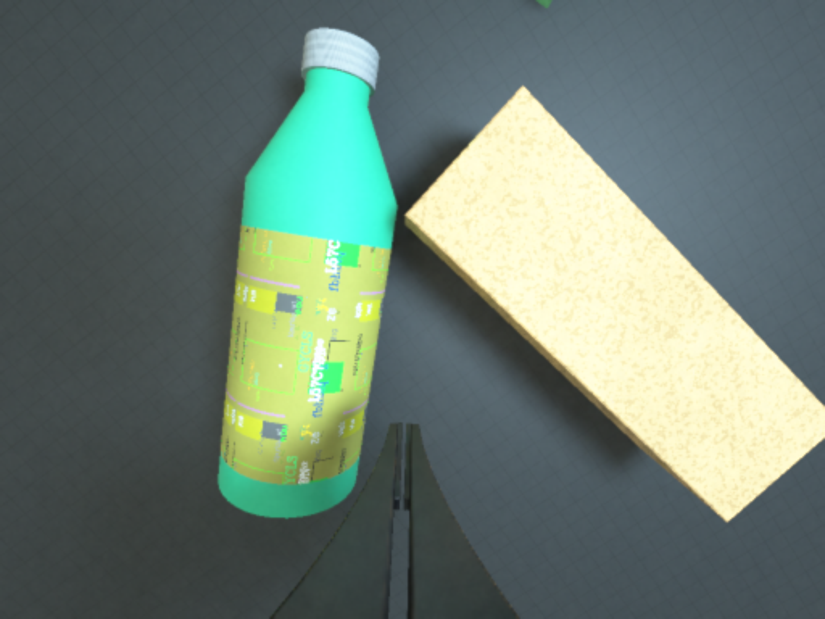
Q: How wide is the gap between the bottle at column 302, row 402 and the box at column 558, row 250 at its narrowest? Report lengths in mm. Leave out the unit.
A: 4
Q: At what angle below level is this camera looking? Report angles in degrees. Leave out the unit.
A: 81
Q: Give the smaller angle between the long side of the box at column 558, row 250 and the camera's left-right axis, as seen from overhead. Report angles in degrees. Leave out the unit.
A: 43
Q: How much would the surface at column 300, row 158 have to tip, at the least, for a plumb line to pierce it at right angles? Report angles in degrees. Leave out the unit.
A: 28
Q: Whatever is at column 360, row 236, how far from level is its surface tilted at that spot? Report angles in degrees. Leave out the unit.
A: 41
